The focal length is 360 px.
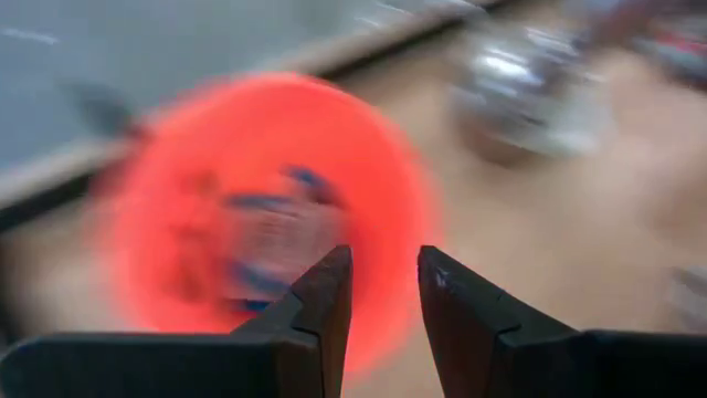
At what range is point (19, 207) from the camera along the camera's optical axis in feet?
0.801

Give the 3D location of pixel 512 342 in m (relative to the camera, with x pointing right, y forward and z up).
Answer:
(0.025, 0.056, -0.022)

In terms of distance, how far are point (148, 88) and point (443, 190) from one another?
0.896 feet

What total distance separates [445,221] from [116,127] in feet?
0.931

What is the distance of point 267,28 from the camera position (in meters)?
0.347

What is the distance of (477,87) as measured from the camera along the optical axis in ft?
0.979

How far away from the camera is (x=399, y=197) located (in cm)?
19.3

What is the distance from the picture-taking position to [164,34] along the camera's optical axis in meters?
0.330

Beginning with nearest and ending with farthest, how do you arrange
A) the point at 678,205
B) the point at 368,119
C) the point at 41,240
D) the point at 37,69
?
the point at 368,119 < the point at 41,240 < the point at 37,69 < the point at 678,205

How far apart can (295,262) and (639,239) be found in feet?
1.017

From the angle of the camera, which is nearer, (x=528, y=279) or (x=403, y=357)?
(x=403, y=357)

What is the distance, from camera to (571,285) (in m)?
0.302

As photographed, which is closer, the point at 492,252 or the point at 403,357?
the point at 403,357

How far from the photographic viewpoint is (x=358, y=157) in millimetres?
214

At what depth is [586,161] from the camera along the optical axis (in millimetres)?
336

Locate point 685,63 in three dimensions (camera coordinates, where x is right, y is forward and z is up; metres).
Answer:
(0.341, 0.367, 0.143)

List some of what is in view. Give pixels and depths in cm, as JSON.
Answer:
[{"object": "orange cup", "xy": [198, 210], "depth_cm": 23.0}]

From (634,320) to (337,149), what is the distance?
0.961 ft
